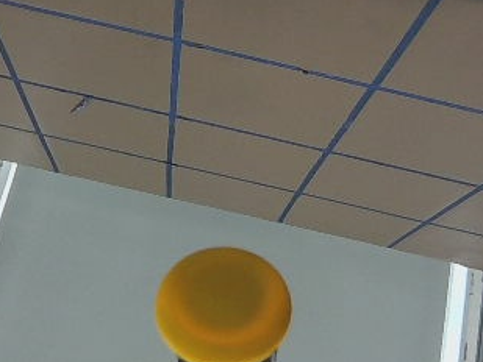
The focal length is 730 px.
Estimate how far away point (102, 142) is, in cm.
128.3
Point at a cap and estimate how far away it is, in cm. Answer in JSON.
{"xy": [224, 301], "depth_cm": 21.3}
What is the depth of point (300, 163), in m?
1.168
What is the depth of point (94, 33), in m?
0.888
